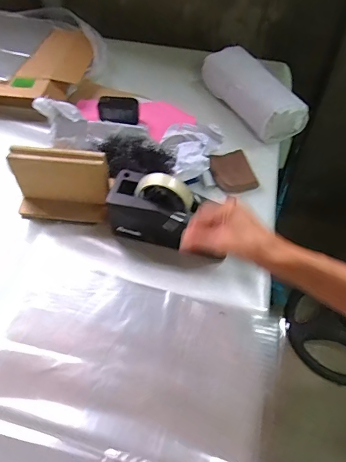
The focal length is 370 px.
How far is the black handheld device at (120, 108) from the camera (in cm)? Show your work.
Edges: (97, 108), (139, 111)
True size ≈ 9.0 cm
Size in pixels = √((139 − 97)² + (111 − 108)²) = 42 px
Distance from the camera = focal length × true size ÷ size in pixels = 370 × 9.0 ÷ 42 = 79.3 cm
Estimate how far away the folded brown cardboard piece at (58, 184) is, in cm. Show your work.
Edges: (10, 169), (108, 169)
True size ≈ 16.8 cm
Size in pixels = 108 − 10 = 98 px
Distance from the camera = focal length × true size ÷ size in pixels = 370 × 16.8 ÷ 98 = 63.4 cm
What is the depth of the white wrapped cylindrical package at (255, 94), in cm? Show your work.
Edges: (211, 53), (296, 135)
True size ≈ 26.5 cm
Size in pixels = √((296 − 211)² + (135 − 53)²) = 118 px
Distance from the camera = focal length × true size ÷ size in pixels = 370 × 26.5 ÷ 118 = 83.1 cm
